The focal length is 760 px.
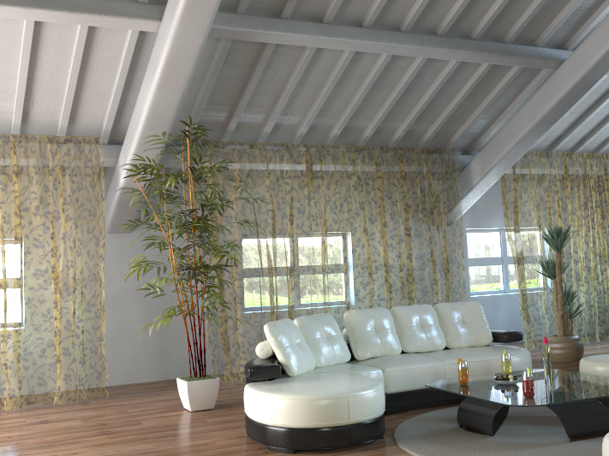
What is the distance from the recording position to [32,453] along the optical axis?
17.4ft

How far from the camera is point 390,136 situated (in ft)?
29.7

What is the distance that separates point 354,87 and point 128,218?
2.80m

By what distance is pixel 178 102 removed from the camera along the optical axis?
21.8 ft

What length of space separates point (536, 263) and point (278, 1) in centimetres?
1049

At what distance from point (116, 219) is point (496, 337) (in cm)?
409

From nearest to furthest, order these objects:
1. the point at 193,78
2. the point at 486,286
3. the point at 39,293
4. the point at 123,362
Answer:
1. the point at 193,78
2. the point at 123,362
3. the point at 486,286
4. the point at 39,293

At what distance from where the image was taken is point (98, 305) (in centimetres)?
1314

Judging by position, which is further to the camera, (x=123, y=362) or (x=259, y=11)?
(x=123, y=362)

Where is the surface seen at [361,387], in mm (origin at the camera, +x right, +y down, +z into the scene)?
(382, 1057, 5105)

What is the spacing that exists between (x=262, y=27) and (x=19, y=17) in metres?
2.00

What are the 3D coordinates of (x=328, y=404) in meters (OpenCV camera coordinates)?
(0.15, 1.12, 4.90)

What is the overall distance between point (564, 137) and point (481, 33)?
3.01 meters

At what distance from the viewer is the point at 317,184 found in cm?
1394

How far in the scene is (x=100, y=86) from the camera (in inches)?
279

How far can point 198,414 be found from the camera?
642 cm

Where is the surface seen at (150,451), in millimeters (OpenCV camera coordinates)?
(-1036, 1500, 5189)

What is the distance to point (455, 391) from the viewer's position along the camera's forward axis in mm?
5178

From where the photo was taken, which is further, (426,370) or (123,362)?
(123,362)

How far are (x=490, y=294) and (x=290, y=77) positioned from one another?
482 cm

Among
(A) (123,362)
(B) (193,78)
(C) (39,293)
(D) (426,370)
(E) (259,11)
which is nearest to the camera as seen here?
(D) (426,370)

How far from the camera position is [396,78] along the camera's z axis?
8.06 metres

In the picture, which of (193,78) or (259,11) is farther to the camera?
(193,78)
